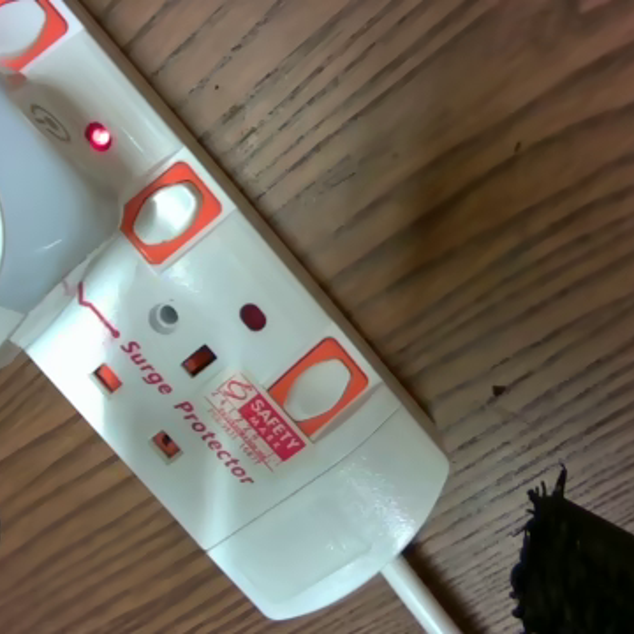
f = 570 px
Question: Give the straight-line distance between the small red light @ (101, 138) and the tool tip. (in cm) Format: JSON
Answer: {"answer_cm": 9.1}

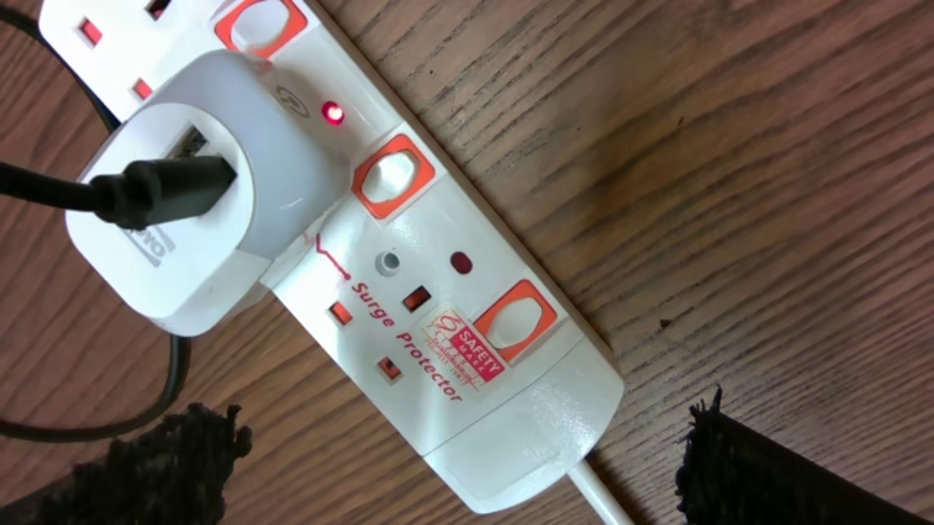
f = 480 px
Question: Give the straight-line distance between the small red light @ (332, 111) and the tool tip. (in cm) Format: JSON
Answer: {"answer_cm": 9.2}

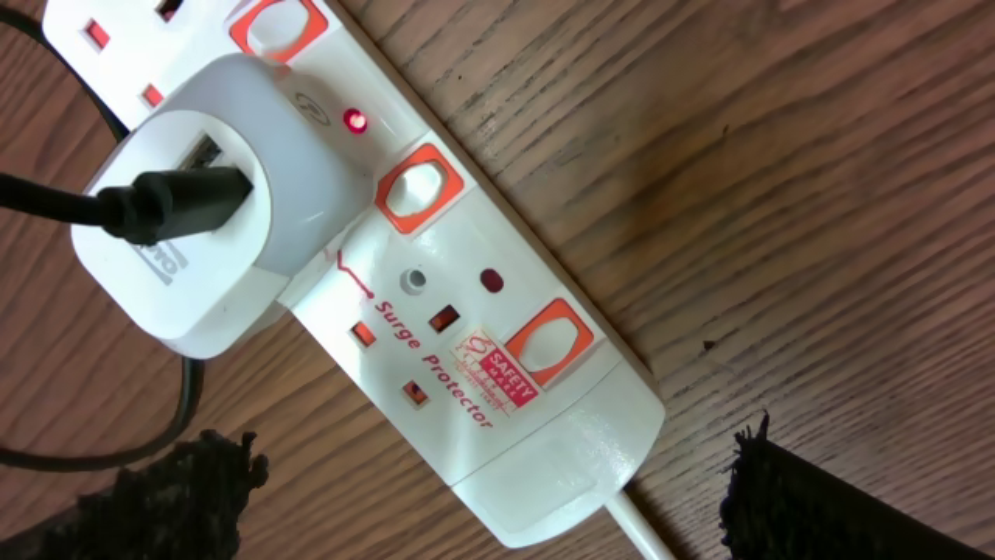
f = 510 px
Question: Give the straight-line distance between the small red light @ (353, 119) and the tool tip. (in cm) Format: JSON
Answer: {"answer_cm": 9.2}

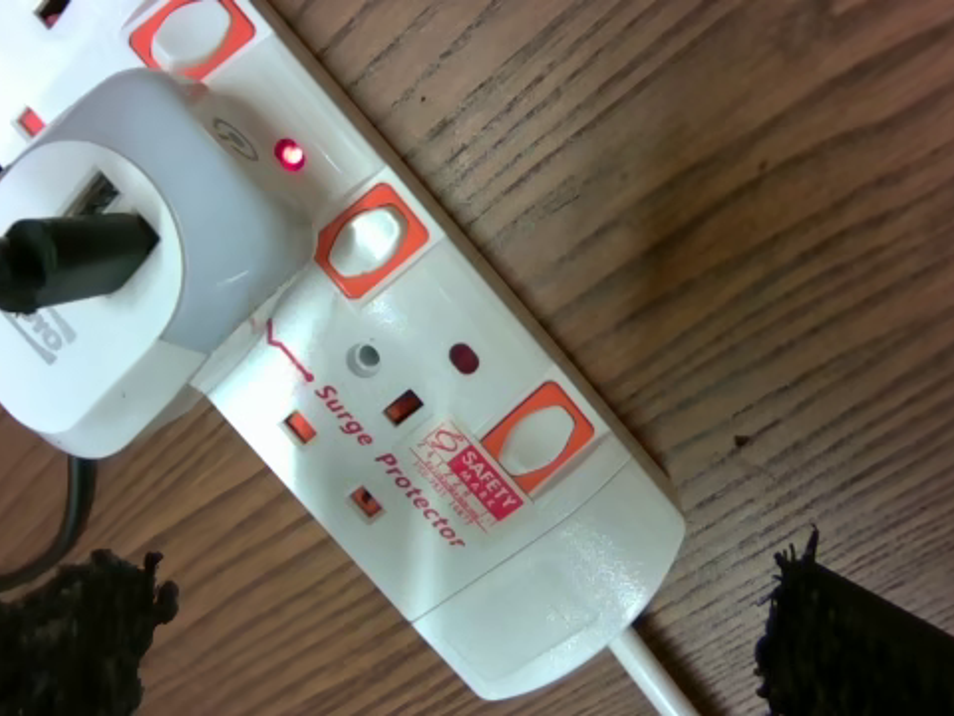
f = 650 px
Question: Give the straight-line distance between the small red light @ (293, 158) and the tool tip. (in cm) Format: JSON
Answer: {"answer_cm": 9.0}

